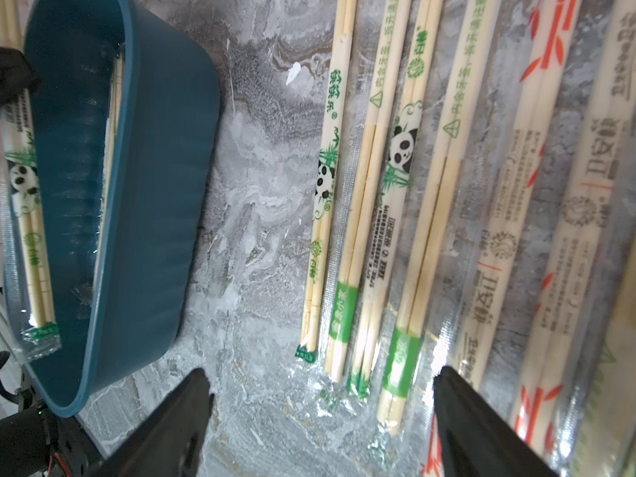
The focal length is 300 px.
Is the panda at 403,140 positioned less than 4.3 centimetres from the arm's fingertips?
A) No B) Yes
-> A
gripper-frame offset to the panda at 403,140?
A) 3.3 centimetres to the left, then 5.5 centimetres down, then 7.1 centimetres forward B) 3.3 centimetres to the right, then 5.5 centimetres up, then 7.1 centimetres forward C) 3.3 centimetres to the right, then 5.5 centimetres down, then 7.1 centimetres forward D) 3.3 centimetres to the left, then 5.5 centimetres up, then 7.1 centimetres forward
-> B
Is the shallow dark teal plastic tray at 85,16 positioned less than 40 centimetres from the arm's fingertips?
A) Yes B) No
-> A
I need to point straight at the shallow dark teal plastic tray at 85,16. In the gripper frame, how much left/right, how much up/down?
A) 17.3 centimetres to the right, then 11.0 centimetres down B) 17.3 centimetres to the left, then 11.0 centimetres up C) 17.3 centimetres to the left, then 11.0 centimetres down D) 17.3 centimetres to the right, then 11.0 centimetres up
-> B
